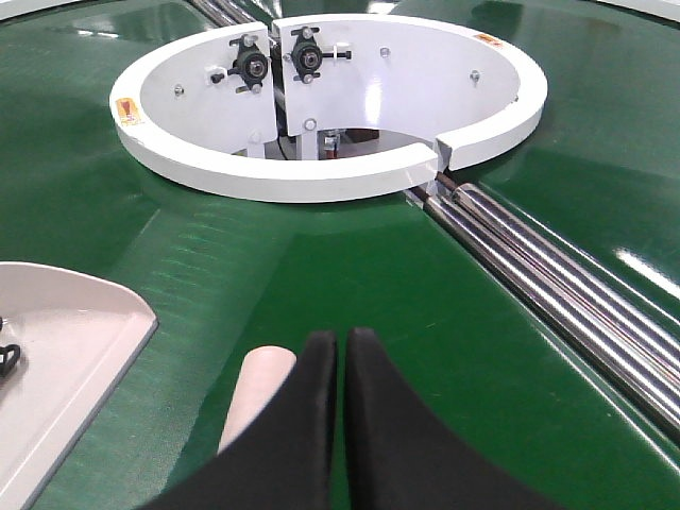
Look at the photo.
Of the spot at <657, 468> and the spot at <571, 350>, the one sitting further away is the spot at <571, 350>.
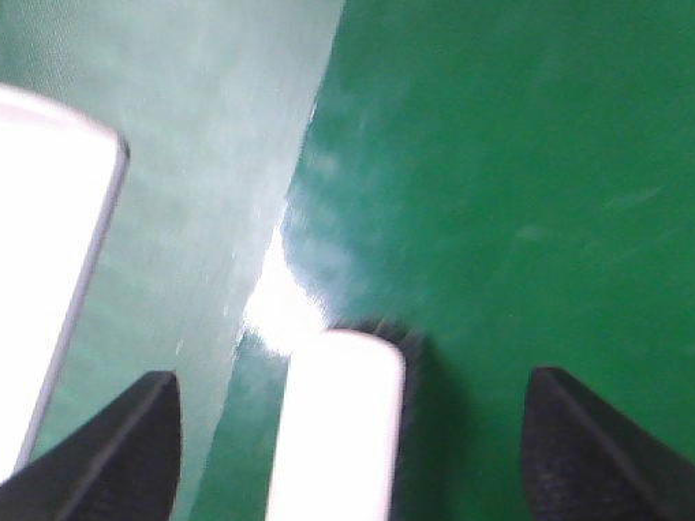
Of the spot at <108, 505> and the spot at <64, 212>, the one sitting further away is the spot at <64, 212>.
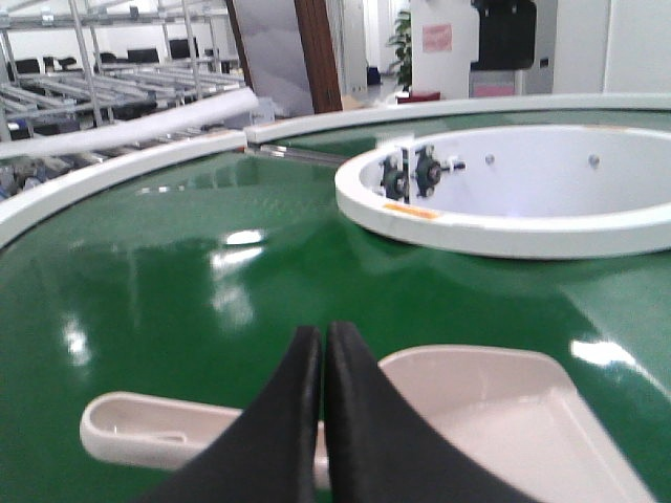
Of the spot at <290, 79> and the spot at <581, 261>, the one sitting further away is the spot at <290, 79>.
